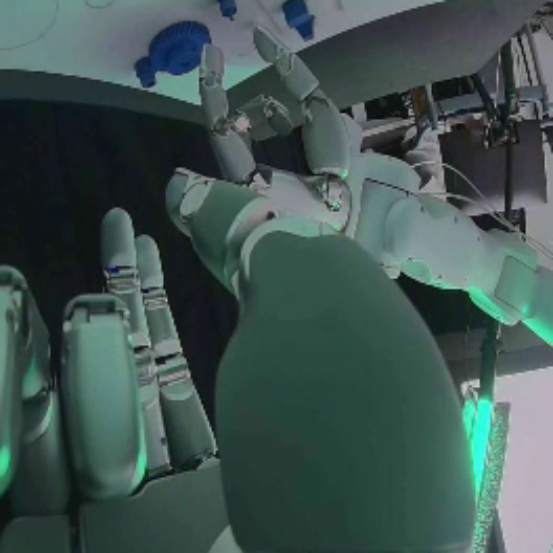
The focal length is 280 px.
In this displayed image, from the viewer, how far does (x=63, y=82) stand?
0.194m

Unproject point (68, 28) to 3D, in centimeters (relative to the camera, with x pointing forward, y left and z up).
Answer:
(14.1, 14.5, 15.5)

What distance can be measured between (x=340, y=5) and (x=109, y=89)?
0.834 feet

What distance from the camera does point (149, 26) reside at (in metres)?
0.187

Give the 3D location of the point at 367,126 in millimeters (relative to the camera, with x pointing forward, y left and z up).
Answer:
(1593, -564, 717)

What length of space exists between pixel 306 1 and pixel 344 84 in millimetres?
328

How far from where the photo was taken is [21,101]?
17.7 centimetres

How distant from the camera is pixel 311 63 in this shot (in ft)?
1.275

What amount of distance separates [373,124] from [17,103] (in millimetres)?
1724

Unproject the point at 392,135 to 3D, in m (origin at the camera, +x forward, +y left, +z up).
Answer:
(1.657, -0.750, 0.712)

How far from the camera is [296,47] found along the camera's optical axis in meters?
0.314

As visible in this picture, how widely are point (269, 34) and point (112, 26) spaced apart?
149 mm

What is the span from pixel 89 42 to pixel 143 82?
0.230 ft

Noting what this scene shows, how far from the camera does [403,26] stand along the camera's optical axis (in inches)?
12.42

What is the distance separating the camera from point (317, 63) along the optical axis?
0.394 meters

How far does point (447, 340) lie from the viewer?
206.3 centimetres

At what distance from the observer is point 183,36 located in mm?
207

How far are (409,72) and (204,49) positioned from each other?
469 millimetres
